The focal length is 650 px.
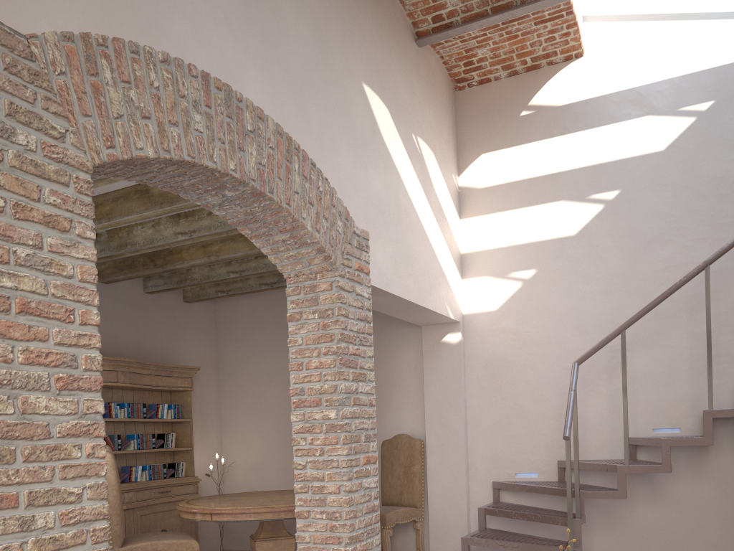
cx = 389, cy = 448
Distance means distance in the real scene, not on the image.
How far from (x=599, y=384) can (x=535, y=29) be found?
2935 millimetres

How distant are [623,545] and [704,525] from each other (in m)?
0.65

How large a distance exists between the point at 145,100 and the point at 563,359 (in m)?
4.01

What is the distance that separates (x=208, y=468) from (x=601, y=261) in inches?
176

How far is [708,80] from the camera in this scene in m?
5.11

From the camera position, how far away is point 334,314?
3.98 m

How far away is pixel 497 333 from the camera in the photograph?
5914 millimetres

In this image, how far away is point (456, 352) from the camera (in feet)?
19.7

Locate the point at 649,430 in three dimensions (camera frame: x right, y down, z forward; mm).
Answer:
(2156, -153, 5388)

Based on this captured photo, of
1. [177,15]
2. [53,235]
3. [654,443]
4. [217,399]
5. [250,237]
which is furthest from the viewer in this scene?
[217,399]

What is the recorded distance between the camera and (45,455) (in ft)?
7.07

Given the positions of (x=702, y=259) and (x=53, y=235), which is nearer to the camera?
(x=53, y=235)

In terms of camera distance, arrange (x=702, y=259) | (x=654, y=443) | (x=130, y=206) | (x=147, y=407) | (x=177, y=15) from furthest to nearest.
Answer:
(x=147, y=407), (x=702, y=259), (x=654, y=443), (x=130, y=206), (x=177, y=15)

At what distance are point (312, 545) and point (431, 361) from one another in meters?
2.61

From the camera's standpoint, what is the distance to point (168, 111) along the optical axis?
270 cm

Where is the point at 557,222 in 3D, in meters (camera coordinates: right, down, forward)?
(1.46, -1.97, 5.65)

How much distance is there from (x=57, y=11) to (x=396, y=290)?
2764mm

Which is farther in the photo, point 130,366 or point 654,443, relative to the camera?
point 130,366

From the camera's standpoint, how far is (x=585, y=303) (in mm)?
5566

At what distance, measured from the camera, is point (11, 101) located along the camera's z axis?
208 cm

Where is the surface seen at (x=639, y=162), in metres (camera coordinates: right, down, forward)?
(2.06, -2.36, 5.34)

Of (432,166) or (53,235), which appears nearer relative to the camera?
(53,235)

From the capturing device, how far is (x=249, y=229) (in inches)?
145
